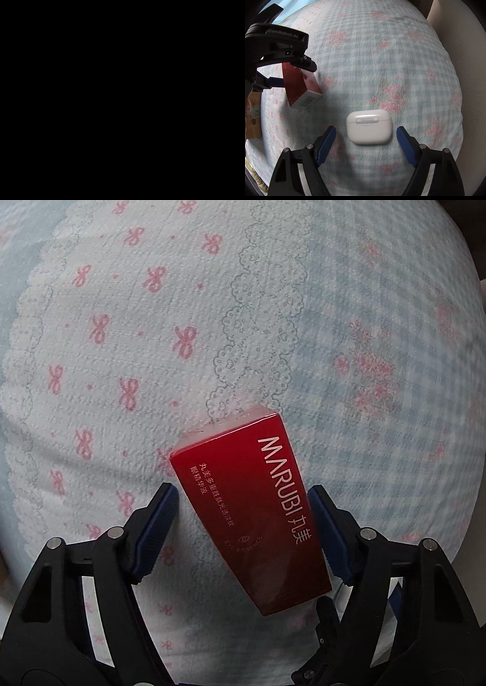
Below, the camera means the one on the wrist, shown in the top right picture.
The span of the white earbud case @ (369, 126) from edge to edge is 2 inches.
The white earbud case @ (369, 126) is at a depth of 4 inches.
